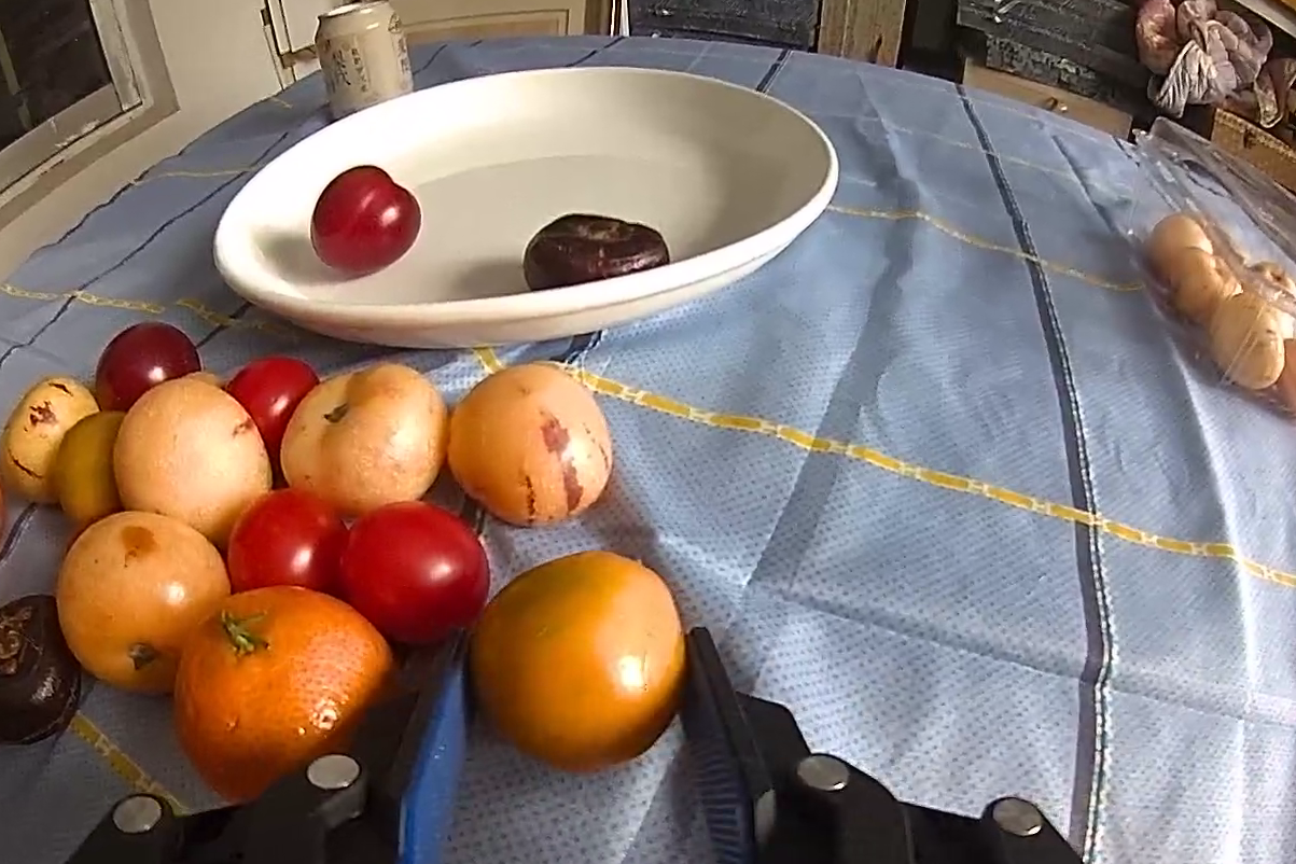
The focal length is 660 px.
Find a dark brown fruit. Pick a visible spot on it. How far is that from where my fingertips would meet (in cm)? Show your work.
Where the fingertips would meet: pixel (580, 664), depth ≈ 12.9 cm
Dark brown fruit: pixel (582, 249), depth ≈ 18.7 cm
Forward = object depth − fingertip depth = 18.7 − 12.9 = 5.8 cm
Right of the fingertips ≈ 0.1 cm
Down from the fingertips ≈ -10.5 cm
Total distance = √(forward² + right² + down²) = √(5.8² + 0.1² + (-10.5)²) = 12.0 cm
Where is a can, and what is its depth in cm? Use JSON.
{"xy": [360, 40], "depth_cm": 36.6}
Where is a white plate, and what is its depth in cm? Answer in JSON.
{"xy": [707, 161], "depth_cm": 28.2}
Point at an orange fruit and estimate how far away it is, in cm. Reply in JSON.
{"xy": [276, 677], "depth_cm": 9.9}
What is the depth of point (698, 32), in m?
1.100
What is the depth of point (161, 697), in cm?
13.4
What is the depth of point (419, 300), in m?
0.220
